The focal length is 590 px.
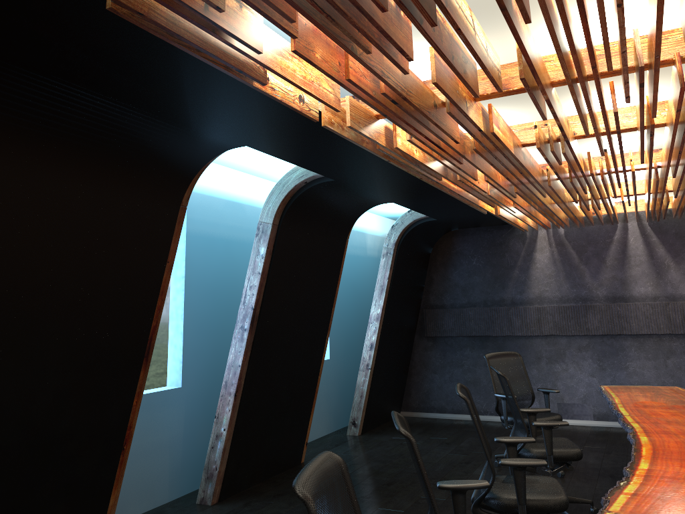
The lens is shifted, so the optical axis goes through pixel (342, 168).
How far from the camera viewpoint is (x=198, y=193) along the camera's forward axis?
6.77 metres

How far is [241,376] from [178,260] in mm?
1481

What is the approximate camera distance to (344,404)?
30.3 ft

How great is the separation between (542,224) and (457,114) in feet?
19.5

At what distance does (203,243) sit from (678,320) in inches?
265

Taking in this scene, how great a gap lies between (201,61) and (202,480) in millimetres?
4523

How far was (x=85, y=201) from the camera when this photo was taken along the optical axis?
3.93 meters

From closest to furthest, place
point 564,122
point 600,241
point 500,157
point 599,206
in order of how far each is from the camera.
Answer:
1. point 564,122
2. point 500,157
3. point 599,206
4. point 600,241

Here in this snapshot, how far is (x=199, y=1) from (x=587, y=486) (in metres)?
5.98

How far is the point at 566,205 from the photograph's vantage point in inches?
278

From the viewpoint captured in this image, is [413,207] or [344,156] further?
[413,207]

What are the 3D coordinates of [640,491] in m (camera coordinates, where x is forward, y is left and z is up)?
(3.04, -1.54, -1.67)

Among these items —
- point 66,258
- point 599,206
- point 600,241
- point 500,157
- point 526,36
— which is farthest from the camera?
point 600,241

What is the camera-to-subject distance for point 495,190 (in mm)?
6482

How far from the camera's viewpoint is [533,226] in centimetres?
907

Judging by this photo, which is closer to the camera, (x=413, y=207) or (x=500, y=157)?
(x=500, y=157)

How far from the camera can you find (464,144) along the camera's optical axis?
15.1 ft

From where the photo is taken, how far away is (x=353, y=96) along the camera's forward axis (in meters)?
4.18

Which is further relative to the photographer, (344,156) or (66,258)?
(344,156)

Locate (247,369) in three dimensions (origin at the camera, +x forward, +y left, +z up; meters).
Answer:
(5.84, 0.95, -2.00)

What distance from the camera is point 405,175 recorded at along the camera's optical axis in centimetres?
572

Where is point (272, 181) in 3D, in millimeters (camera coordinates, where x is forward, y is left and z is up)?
(8190, 976, -169)

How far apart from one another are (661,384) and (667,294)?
1.27 m
